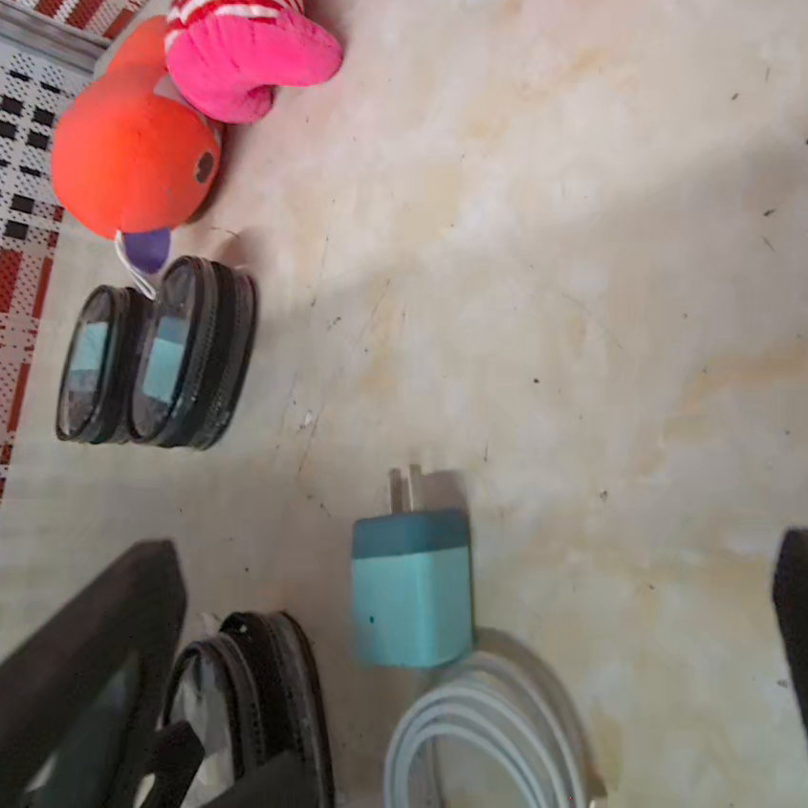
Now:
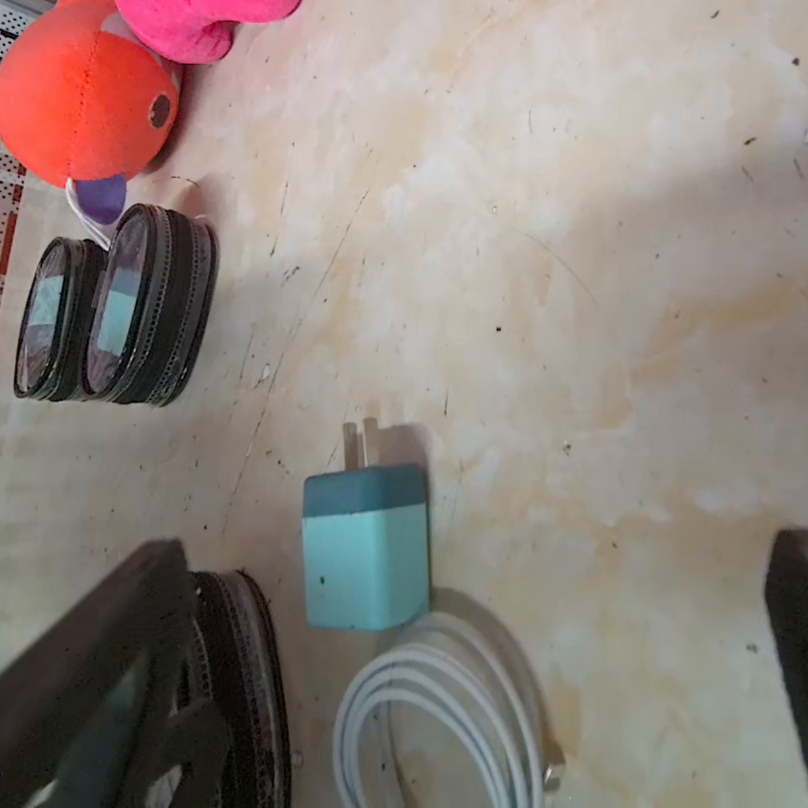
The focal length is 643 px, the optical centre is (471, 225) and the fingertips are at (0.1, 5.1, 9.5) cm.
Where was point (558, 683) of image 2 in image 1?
[600, 719]
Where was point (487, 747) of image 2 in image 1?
[534, 779]
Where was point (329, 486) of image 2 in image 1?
[376, 529]
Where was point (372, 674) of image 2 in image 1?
[421, 710]
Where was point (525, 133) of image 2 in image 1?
[558, 198]
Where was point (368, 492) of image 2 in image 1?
[414, 535]
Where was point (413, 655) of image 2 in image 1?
[460, 691]
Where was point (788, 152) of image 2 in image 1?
[804, 224]
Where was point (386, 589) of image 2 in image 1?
[432, 628]
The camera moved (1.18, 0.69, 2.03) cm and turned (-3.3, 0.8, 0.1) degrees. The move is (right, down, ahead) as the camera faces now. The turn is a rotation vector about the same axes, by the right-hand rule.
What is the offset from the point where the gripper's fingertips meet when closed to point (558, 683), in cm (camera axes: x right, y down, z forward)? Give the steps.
In image 1: (600, 719)
Lens distortion: small
With the camera's turn undone = (600, 719) rotated by (3.3, -0.8, -0.1) degrees = (586, 661)
Disparity in x = 586 - 558 = 28 px
Pixels from centre = 586 - 471 = 115 px
Depth = (focal length × move right - pixels from centre × move ahead) / disparity = (643 × 1.18 - 115 × 2.03) / 28 = (758.74 - 233.45) / 28 = 525.29 / 28 = 18.8 cm
Right of the camera ≈ 2.6 cm
Down from the camera ≈ 12.5 cm
From the fingertips = (right, down, depth) - fingertips = (2.6, 12.5, 18.8) - (0.1, 5.1, 9.5) = (2.5, 7.4, 9.3) cm
If I closed now, would that point be between the fingertips? no
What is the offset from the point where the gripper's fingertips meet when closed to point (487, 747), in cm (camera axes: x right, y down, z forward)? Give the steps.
In image 1: (534, 779)
Lens distortion: small
With the camera's turn undone = (534, 779) rotated by (3.3, -0.8, -0.1) degrees = (523, 717)
Disparity in x = 523 - 487 = 36 px
Pixels from centre = 523 - 471 = 52 px
Depth = (focal length × move right - pixels from centre × move ahead) / disparity = (643 × 1.18 - 52 × 2.03) / 36 = (758.74 - 105.56) / 36 = 653.18 / 36 = 18.1 cm
Right of the camera ≈ 0.4 cm
Down from the camera ≈ 13.7 cm
From the fingertips = (right, down, depth) - fingertips = (0.4, 13.7, 18.1) - (0.1, 5.1, 9.5) = (0.3, 8.6, 8.6) cm
If I closed now, would that point be between the fingertips? no
